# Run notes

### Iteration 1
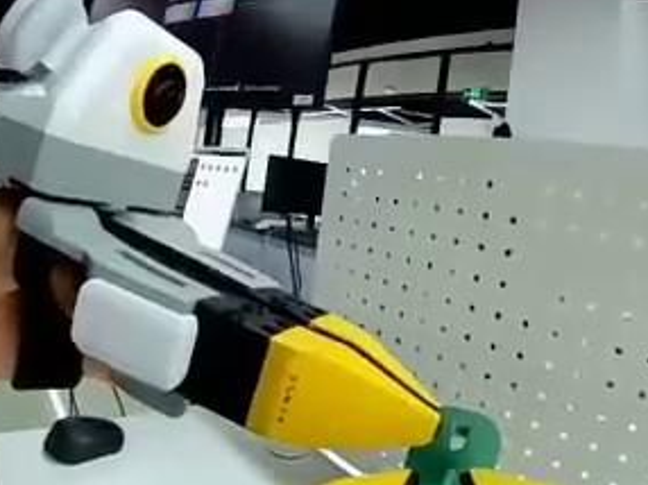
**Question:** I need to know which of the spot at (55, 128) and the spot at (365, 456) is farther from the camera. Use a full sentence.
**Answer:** Out of the spot at (55, 128) and the spot at (365, 456), the one further from the camera is the spot at (365, 456).


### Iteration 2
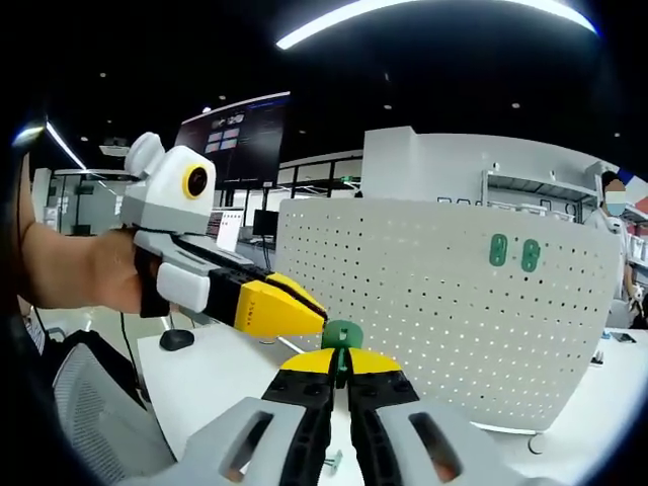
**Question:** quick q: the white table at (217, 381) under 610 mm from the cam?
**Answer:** yep

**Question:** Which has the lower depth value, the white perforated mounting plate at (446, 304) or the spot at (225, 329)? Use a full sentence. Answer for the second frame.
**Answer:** When the white perforated mounting plate at (446, 304) and the spot at (225, 329) are compared by distance to the camera, the closer is the white perforated mounting plate at (446, 304).


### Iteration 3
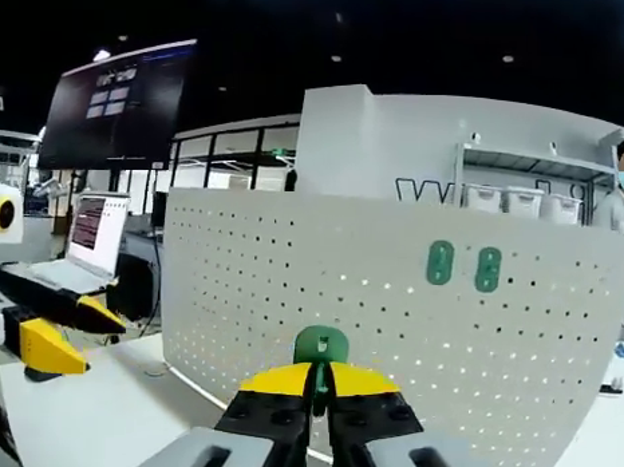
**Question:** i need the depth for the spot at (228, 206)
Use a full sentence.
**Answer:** The depth of the spot at (228, 206) is 403 mm.


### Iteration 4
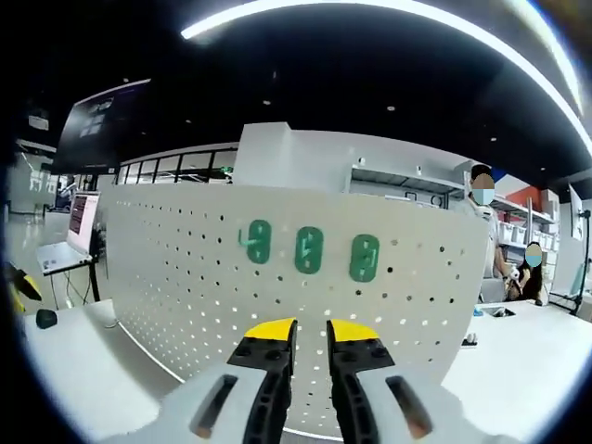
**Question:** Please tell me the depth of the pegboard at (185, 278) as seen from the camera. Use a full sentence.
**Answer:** Along the camera's viewing axis, the pegboard at (185, 278) is 225 mm out.

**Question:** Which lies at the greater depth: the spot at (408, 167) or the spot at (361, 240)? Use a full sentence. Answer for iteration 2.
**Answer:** Measured from the camera, the farther of the spot at (408, 167) and the spot at (361, 240) is the spot at (408, 167).

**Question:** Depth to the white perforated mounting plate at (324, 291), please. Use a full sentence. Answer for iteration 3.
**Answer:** In camera coordinates, the white perforated mounting plate at (324, 291) has a depth of 325 mm.

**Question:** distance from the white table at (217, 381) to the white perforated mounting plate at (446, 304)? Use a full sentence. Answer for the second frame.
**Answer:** In the real scene, the white table at (217, 381) and the white perforated mounting plate at (446, 304) are separated by 440 mm, point to point.

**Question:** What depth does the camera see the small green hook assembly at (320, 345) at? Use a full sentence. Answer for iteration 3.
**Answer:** The z-distance from the camera to the small green hook assembly at (320, 345) is 124 mm.

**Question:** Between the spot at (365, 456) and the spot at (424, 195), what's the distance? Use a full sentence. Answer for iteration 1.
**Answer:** The spot at (424, 195) lies at a distance from the spot at (365, 456) of about 286 mm.

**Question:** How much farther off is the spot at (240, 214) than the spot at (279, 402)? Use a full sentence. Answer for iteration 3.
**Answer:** Compared with the spot at (279, 402), the spot at (240, 214) is farther from the lens by 318 mm.

